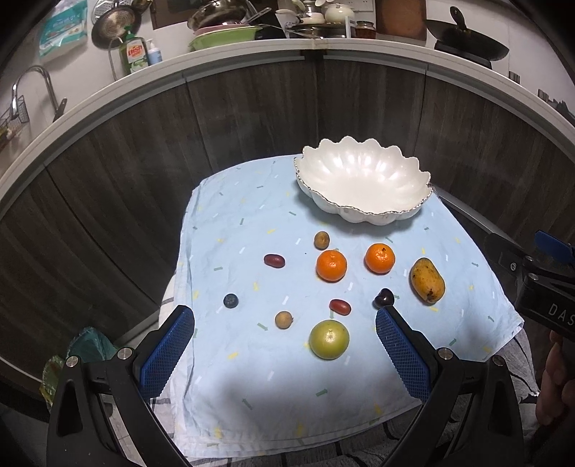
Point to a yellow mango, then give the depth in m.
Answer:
(427, 280), 0.264 m

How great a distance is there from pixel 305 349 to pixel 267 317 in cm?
6.9

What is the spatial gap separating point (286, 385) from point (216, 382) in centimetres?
8.9

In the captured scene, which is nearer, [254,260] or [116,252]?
[254,260]

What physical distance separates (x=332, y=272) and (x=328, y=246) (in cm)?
7.0

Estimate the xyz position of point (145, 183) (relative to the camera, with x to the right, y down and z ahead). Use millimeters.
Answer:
(-358, -157, 471)

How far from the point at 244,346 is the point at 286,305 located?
82 millimetres

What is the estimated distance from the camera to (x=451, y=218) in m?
0.365

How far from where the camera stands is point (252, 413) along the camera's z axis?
0.202 m

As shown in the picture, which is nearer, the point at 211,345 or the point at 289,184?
the point at 211,345

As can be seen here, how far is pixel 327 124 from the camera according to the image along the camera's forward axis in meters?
0.717

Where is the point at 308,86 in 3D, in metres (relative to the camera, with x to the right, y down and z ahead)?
(0.082, -0.543, 0.614)

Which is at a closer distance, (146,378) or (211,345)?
(146,378)

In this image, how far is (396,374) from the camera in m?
0.214

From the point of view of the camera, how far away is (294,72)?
549 mm

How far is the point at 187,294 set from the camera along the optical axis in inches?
12.49

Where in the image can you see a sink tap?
(50, 85)

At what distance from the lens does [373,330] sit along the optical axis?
261 mm

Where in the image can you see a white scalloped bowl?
(363, 180)

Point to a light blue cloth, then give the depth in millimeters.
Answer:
(252, 377), 235 millimeters

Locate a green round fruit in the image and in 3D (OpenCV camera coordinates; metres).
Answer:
[329,338], at (0.050, 0.106, 0.227)

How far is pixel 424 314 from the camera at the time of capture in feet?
0.856

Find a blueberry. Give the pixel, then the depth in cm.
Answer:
(231,301), 30.0 cm
